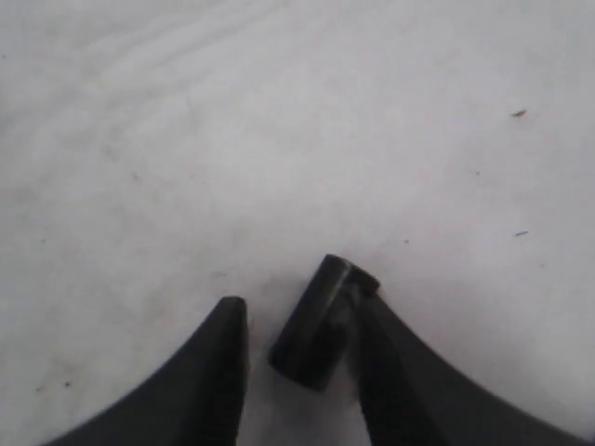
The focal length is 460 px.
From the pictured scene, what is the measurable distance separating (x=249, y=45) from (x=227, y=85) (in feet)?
0.052

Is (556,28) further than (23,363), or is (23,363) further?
(556,28)

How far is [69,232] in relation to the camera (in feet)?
0.454

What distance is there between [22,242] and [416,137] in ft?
0.414

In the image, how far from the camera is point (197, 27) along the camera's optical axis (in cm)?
15.2

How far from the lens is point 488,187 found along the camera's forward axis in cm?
14.9

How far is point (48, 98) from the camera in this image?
145 mm

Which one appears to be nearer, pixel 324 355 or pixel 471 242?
pixel 324 355

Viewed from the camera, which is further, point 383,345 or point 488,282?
point 488,282

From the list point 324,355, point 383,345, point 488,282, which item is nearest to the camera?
point 383,345

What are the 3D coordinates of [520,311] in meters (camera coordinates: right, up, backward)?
(0.069, -0.034, -0.142)

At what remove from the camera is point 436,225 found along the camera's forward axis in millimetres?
145

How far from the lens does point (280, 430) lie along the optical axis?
0.133m

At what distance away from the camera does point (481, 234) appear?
0.146 meters

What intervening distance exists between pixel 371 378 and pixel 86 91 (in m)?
0.120

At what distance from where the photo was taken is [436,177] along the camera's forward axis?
0.148 m

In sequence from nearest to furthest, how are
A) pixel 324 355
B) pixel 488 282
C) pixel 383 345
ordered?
pixel 383 345 < pixel 324 355 < pixel 488 282

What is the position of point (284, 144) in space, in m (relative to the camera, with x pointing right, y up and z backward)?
(-0.004, 0.018, -0.147)

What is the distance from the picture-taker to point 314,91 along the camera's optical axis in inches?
5.93

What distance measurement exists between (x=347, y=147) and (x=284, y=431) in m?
0.088

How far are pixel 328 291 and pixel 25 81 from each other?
115mm

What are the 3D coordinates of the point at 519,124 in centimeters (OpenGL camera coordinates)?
(7.4, 2.6, -15.3)

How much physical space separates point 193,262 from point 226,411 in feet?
0.181
